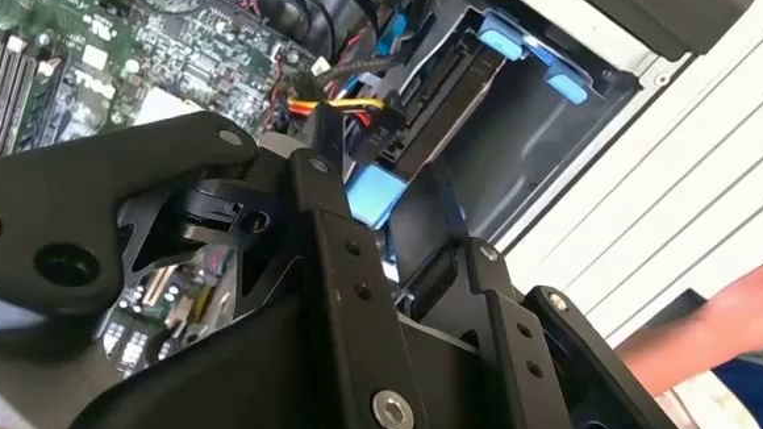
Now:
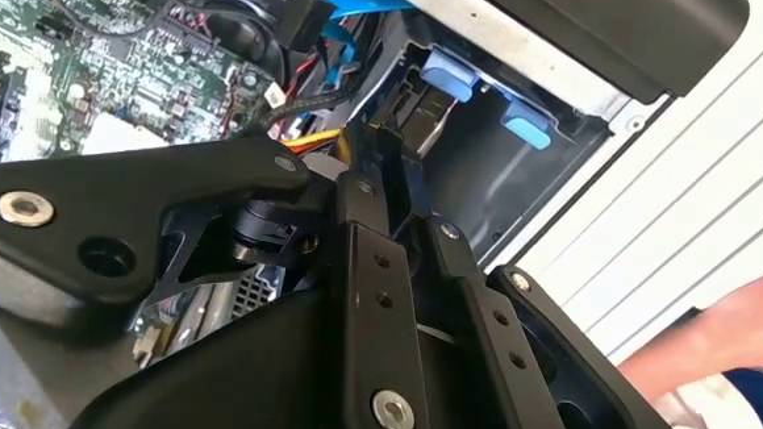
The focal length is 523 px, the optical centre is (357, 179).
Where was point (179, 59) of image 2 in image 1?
[230, 37]
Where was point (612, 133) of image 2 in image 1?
[641, 87]
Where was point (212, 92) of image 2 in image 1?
[257, 69]
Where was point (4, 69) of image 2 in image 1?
[66, 44]
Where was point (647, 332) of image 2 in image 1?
[652, 310]
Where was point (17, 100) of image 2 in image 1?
[74, 75]
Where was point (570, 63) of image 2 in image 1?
[608, 24]
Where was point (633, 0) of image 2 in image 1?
out of view
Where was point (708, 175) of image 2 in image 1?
[712, 157]
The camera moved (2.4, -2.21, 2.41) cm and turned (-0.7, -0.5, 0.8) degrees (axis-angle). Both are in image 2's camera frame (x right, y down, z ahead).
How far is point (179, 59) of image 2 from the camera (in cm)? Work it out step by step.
In image 1: (230, 37)
Lens distortion: small
Without the rotation = (230, 37) rotated by (0.7, 0.5, -0.8) degrees = (232, 32)
Parallax in x = 232 − 179 = 53 px
Pixels from centre = 232 − 357 = -125 px
Depth = (focal length × move right − pixels from centre × move ahead) / parallax = (523 × 2.4 − (-125) × 2.41) / 53 = (1255.2 − (-301.25)) / 53 = 1556.45 / 53 = 29.4 cm
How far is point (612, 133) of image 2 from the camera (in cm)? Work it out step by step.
In image 1: (641, 87)
Lens distortion: small
Without the rotation = (641, 87) rotated by (0.7, 0.5, -0.8) degrees = (646, 76)
Parallax in y = 76 − 133 = -57 px
Pixels from centre = 76 − 179 = -103 px
Depth = (focal length × move down − pixels from centre × move ahead) / parallax = (523 × (-2.21) − (-103) × 2.41) / (-57) = (-1155.83 − (-248.23)) / (-57) = -907.6 / (-57) = 15.9 cm
